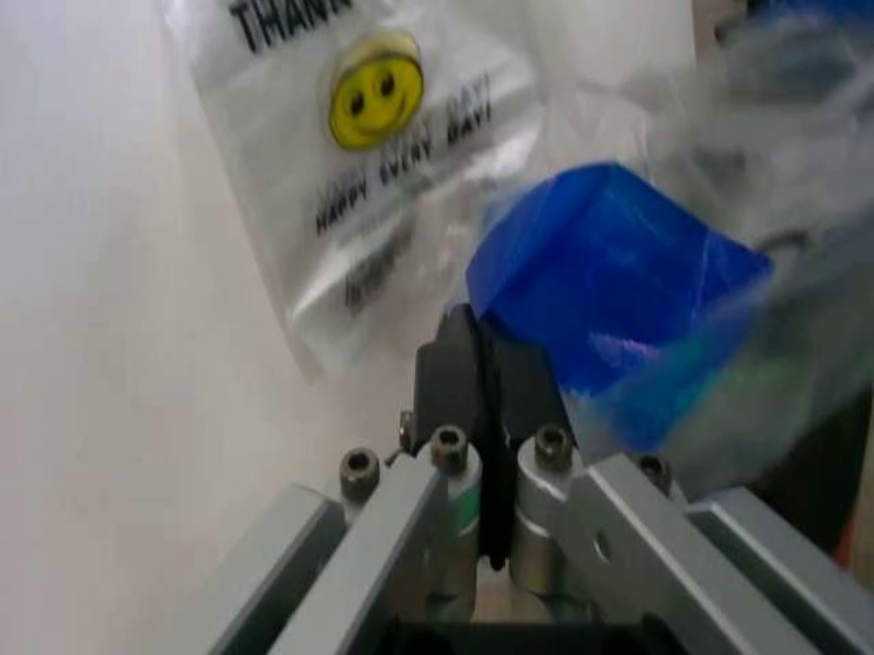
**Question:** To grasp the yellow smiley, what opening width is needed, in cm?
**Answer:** ~9.3 cm

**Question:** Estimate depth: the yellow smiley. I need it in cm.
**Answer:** ~45.9 cm

